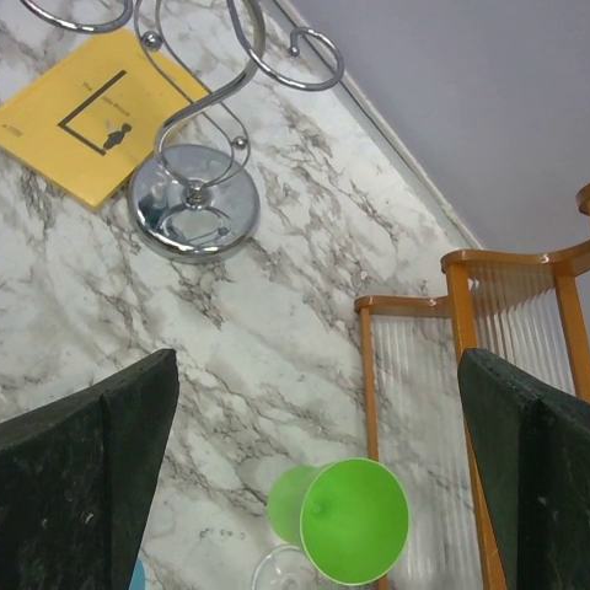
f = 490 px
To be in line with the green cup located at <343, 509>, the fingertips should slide 9 mm right.
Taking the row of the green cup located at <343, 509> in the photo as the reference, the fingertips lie above it.
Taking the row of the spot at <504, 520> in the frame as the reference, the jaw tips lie above it.
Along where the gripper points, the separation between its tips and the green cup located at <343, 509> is 46 mm.
